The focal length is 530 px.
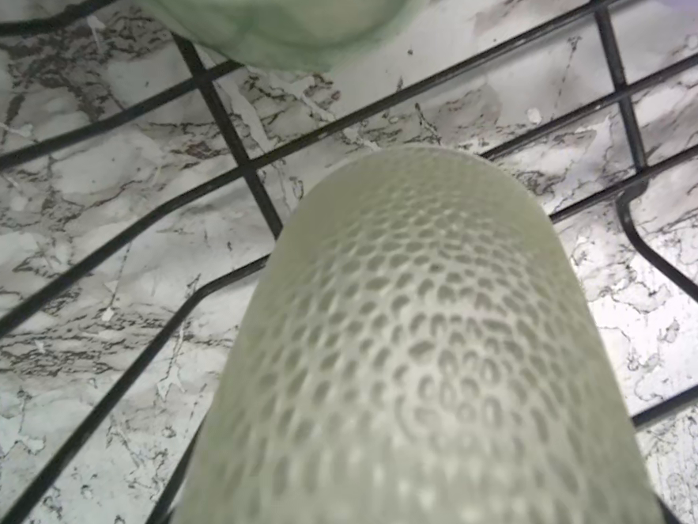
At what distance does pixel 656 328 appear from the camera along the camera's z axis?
0.198 m

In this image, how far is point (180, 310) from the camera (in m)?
0.190

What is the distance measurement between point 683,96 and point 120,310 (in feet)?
0.670

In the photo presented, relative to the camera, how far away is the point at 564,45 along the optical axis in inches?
6.39

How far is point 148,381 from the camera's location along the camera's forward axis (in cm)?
19.9

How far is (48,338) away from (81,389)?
20 mm

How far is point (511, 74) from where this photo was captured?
0.165 m

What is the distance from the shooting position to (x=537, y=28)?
160 millimetres

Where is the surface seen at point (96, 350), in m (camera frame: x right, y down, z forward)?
(-0.084, 0.027, 0.194)

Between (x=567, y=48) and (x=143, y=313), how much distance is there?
6.46 inches

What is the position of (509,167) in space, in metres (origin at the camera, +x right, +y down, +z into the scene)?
(0.056, -0.031, 0.176)

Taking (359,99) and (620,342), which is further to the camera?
(620,342)

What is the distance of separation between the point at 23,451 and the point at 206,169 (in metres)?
0.117

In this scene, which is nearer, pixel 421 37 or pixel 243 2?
pixel 243 2

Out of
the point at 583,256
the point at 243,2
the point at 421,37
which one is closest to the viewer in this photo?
the point at 243,2

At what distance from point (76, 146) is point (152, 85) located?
3.0 cm

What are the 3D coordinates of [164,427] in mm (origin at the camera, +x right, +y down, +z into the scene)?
(-65, 55, 205)

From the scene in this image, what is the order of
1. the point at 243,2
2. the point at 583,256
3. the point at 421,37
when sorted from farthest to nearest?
1. the point at 583,256
2. the point at 421,37
3. the point at 243,2

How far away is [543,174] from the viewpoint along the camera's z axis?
0.177m

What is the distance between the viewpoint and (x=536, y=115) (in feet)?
0.558

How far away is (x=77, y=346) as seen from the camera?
0.193m

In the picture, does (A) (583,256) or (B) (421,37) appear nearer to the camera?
(B) (421,37)
